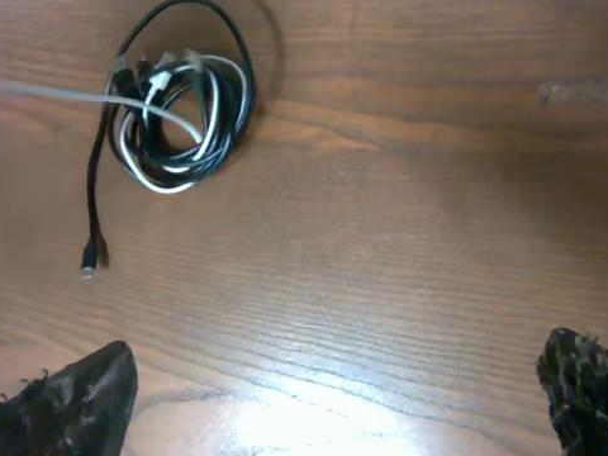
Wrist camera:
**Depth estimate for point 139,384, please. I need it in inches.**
It's about 12.1 inches away.

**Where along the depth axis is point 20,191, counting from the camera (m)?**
Depth: 0.365 metres.

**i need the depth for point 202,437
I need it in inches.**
11.4 inches, roughly.

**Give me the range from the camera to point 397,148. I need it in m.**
About 0.272 metres from the camera.

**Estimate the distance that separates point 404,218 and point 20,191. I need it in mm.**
I'd say 325 millimetres.

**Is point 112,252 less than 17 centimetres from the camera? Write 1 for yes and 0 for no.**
0

